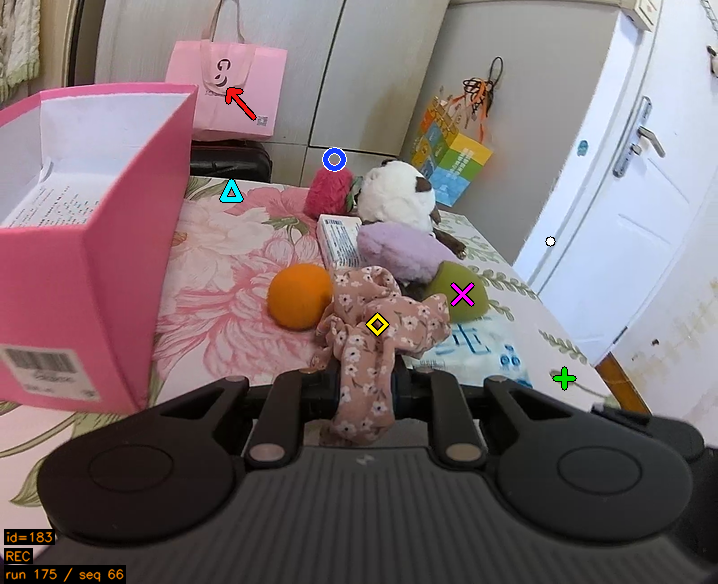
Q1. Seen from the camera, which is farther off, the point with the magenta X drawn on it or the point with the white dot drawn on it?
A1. the point with the white dot drawn on it

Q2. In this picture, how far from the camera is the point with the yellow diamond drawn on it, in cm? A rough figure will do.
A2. 13 cm

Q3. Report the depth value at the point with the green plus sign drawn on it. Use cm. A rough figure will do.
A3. 24 cm

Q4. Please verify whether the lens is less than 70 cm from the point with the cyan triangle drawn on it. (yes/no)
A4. yes

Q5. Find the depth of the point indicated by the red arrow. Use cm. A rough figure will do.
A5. 70 cm

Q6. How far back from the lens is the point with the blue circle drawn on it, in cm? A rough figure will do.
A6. 108 cm

